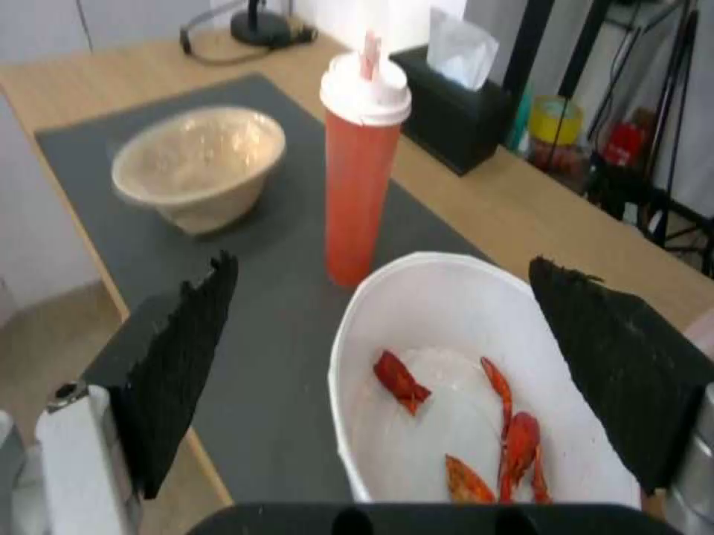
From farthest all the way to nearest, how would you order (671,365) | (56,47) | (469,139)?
1. (56,47)
2. (469,139)
3. (671,365)

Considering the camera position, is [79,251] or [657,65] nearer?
[79,251]

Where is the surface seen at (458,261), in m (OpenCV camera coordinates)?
(0.099, -0.004, 0.356)

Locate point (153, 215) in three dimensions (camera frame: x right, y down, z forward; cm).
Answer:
(-27.1, -5.2, 47.8)

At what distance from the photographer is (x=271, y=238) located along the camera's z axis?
480mm

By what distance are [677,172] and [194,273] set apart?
283.6 centimetres

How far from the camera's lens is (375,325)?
34.7 cm

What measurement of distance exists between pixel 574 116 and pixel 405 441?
806 mm

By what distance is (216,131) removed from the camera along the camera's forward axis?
50.8cm

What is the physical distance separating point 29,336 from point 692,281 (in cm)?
164.1

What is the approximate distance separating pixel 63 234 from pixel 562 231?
141.8cm

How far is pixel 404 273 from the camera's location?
347mm

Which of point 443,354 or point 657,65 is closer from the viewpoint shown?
point 443,354

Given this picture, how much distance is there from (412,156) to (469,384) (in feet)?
1.19

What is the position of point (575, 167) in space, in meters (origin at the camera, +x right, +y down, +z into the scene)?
(0.534, -0.183, 0.884)

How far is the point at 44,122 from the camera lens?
1.866 ft

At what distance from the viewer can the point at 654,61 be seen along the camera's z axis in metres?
2.24

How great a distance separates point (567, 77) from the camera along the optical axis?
1175 millimetres

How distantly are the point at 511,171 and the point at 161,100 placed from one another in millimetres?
642

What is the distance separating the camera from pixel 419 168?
0.63m

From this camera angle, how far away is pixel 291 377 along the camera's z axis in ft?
1.21

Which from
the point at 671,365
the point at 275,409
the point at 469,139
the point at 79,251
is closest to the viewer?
the point at 671,365
